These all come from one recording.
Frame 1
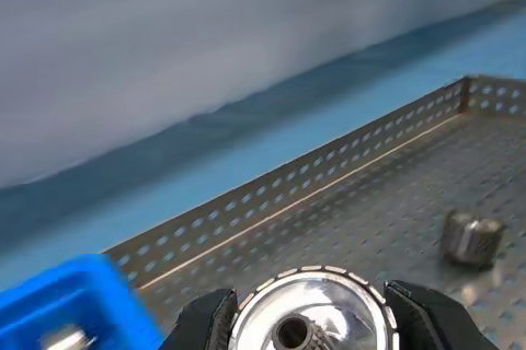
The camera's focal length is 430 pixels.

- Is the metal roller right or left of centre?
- right
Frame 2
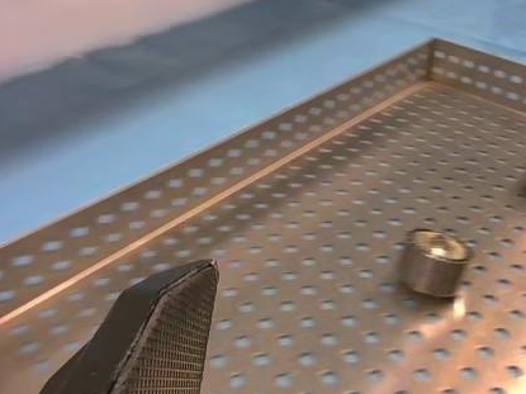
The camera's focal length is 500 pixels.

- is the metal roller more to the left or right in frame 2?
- right
